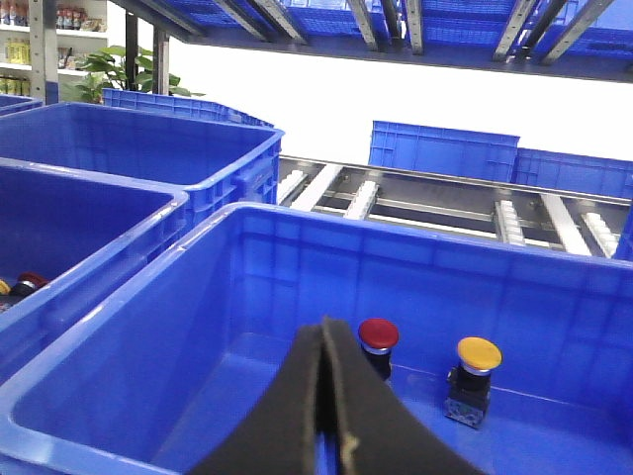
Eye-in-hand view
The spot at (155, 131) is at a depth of 83 centimeters.
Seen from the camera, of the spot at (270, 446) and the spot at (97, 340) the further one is the spot at (97, 340).
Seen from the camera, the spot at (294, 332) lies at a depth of 52 centimeters.
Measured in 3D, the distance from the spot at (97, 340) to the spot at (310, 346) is 24 centimeters.
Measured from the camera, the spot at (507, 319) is 45 centimeters away.
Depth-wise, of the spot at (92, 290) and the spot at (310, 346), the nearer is the spot at (310, 346).
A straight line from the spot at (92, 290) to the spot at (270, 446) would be 33 centimeters long.
